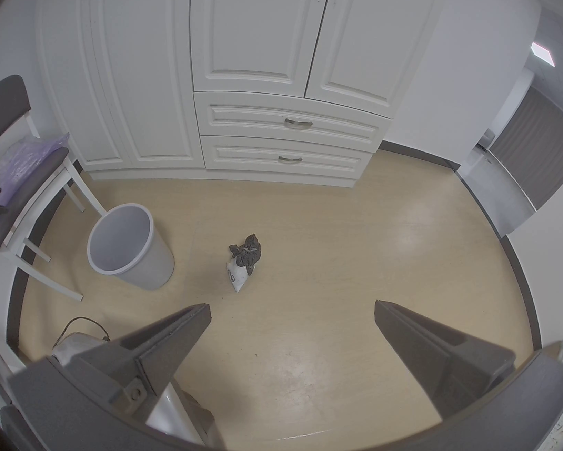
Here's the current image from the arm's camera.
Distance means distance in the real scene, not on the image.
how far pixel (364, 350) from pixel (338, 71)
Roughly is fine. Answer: 987 mm
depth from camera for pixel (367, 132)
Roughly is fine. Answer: 669 mm
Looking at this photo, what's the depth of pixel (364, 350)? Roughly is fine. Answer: 528 mm
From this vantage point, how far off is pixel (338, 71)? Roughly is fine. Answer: 468 mm
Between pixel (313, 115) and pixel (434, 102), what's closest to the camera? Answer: pixel (313, 115)
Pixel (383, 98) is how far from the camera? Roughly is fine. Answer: 540 mm
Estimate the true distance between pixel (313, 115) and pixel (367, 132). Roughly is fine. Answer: 259 mm
